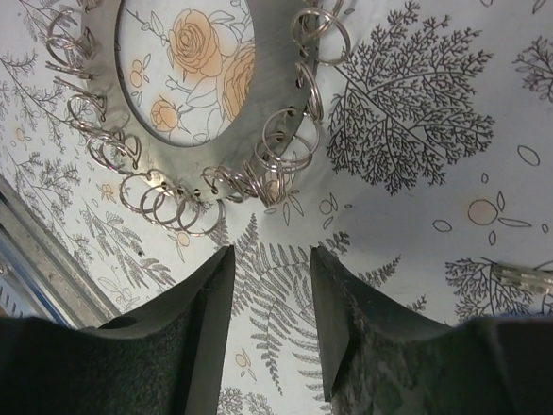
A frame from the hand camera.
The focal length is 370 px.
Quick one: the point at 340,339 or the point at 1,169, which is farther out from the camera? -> The point at 1,169
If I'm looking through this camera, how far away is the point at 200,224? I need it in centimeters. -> 19.2 cm
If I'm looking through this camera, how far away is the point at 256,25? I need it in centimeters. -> 15.0 cm
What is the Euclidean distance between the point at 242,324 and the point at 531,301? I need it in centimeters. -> 13.0 cm
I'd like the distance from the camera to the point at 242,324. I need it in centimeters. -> 19.5 cm
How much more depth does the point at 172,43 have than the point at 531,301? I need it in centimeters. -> 4.9 cm
